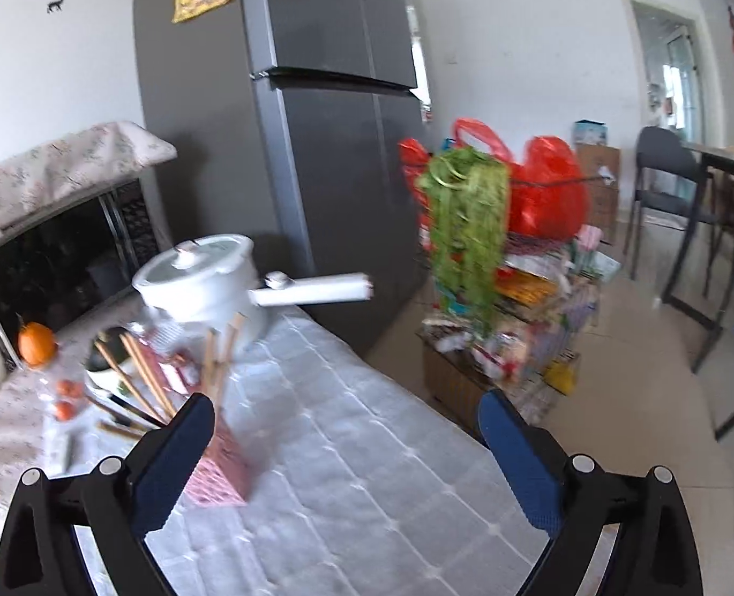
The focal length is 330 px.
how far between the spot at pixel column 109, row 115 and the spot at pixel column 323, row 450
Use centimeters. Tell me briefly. Somewhere around 110.2 cm.
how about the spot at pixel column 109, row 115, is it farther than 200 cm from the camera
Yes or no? No.
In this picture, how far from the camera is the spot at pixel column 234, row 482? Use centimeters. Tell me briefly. Close to 30.4 cm.
